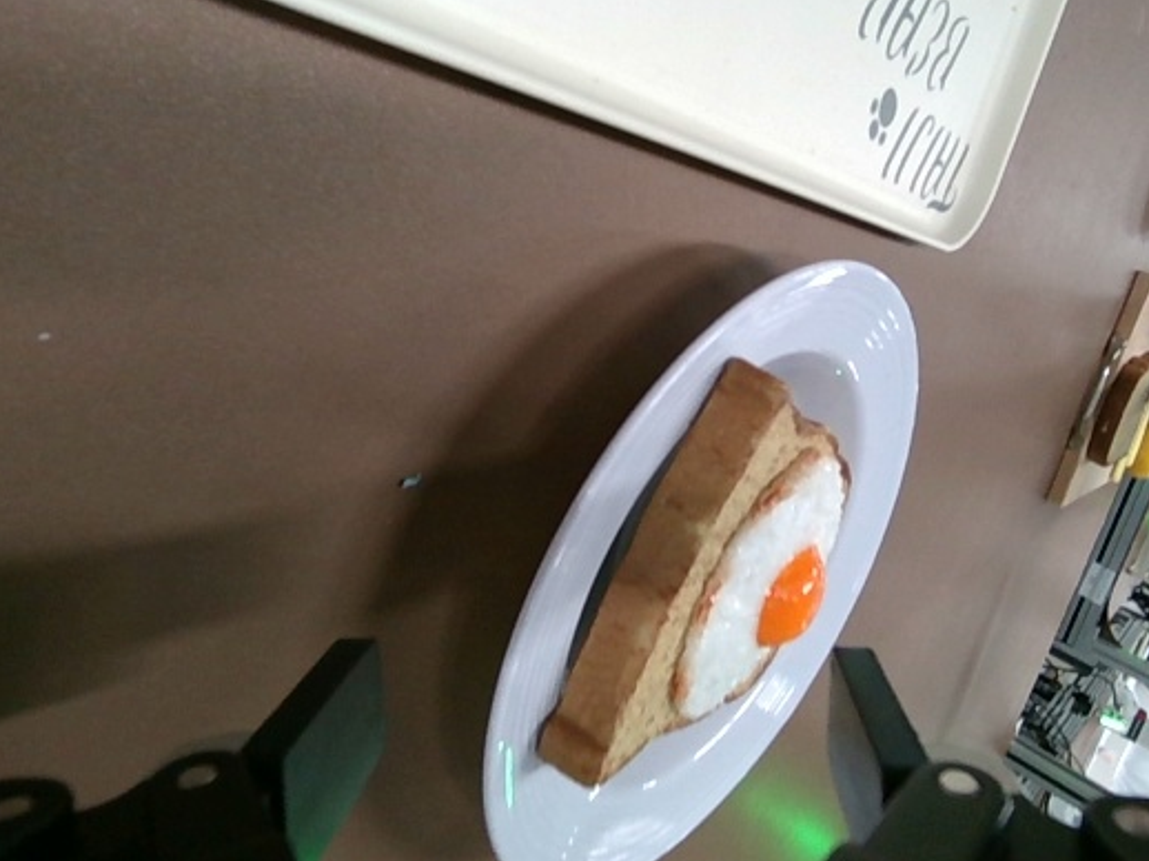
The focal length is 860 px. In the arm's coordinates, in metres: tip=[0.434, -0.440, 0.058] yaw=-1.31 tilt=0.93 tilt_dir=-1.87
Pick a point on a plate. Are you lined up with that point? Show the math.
Plate: pixel (611, 817)
Going straight down, the gripper lands at: (399, 543)
Gap right in the picture ≈ 0.036 m
Gap up in the picture ≈ -0.125 m
Picture right, in the arm's axes = (cos(yaw), sin(yaw)) = (cos(-1.31), sin(-1.31)) = (0.258, -0.966)
Picture up, in the arm's axes = (-sin(yaw), cos(yaw)) = (0.966, 0.258)
Move = gap right × picture right + gap up × picture up = 0.036 × (0.258, -0.966) + (-0.125) × (0.966, 0.258) = (-0.111, -0.067) m
Target = tip + move = (0.434, -0.440) + (-0.111, -0.067) = (0.323, -0.507) m
Length of the move = √((-0.111)² + (-0.067)²) = 0.130 m
Lined up (within 0.02 m)? 0.130 ≥ 0.02, so no
